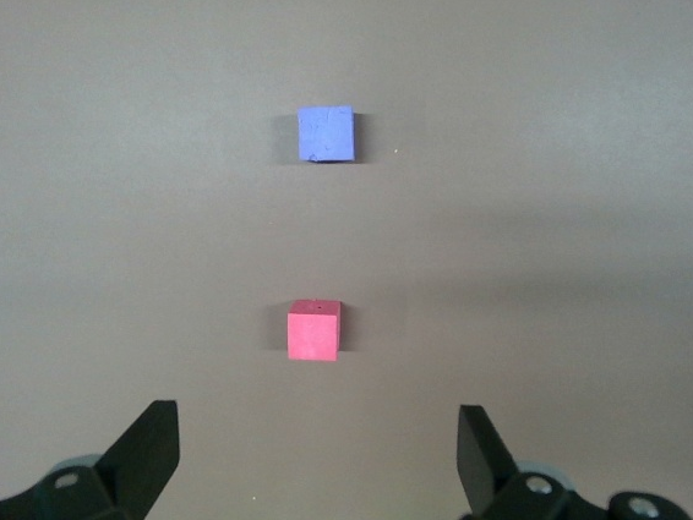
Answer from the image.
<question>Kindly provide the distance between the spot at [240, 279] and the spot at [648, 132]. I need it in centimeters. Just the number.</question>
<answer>54.5</answer>
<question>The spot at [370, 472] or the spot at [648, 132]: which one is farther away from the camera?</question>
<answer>spot at [370, 472]</answer>
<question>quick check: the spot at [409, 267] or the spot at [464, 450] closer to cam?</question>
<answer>spot at [464, 450]</answer>
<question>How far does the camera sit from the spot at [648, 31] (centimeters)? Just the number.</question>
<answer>54.8</answer>
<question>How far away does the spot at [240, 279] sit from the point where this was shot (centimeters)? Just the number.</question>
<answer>63.3</answer>
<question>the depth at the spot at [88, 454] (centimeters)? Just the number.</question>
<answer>69.6</answer>
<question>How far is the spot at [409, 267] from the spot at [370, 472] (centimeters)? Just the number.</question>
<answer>30.4</answer>
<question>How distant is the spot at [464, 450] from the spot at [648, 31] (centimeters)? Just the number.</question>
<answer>60.5</answer>
